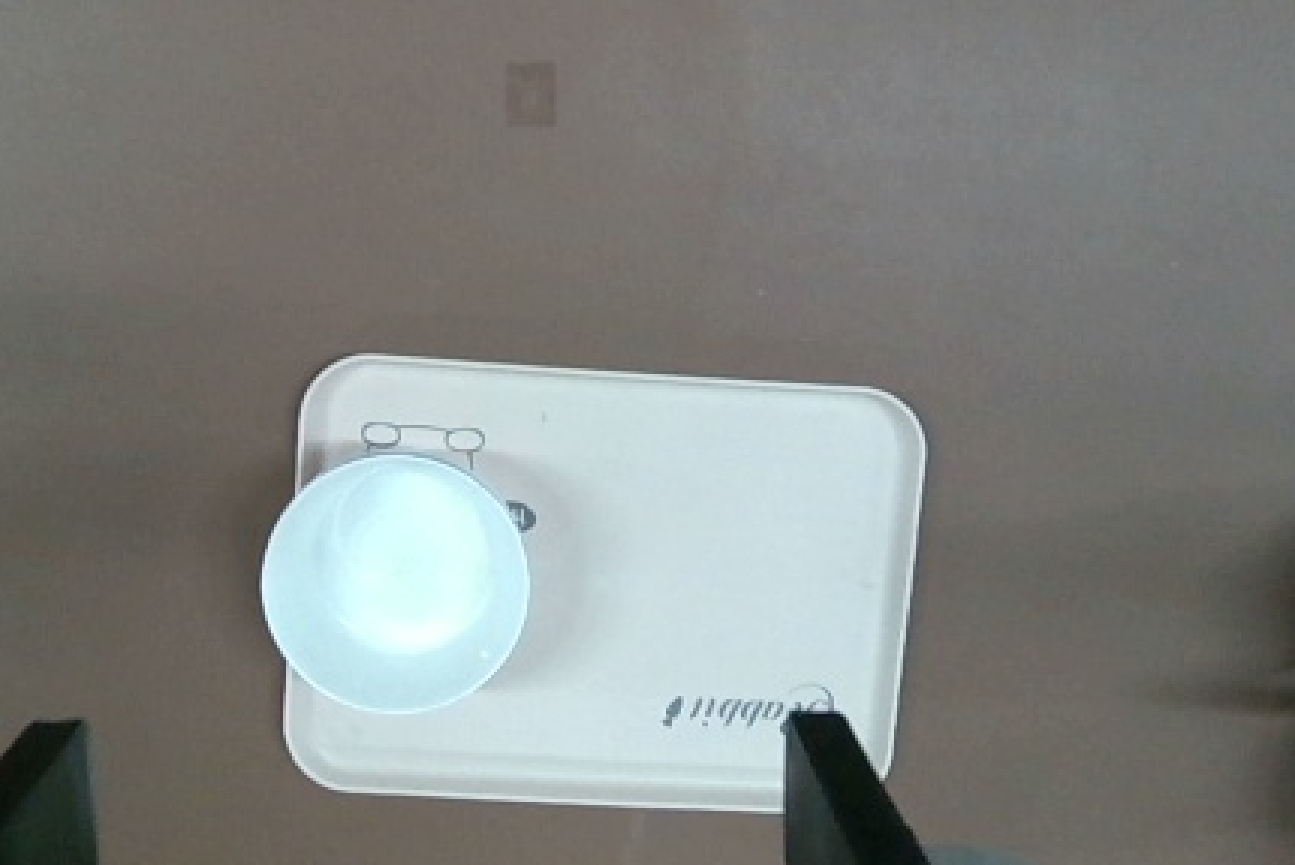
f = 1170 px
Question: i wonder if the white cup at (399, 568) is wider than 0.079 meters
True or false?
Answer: True.

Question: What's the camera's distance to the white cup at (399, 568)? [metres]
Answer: 0.559 meters.

